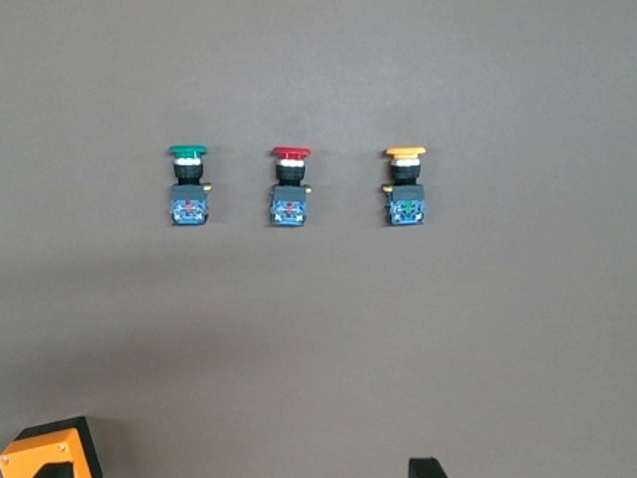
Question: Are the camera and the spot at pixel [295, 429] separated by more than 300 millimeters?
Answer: yes

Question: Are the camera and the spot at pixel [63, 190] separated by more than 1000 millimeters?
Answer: no

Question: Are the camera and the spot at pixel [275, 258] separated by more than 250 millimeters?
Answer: yes

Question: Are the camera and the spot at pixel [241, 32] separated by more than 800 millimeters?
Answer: no

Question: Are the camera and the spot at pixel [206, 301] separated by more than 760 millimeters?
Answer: no

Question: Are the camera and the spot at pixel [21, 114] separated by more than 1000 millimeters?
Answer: no

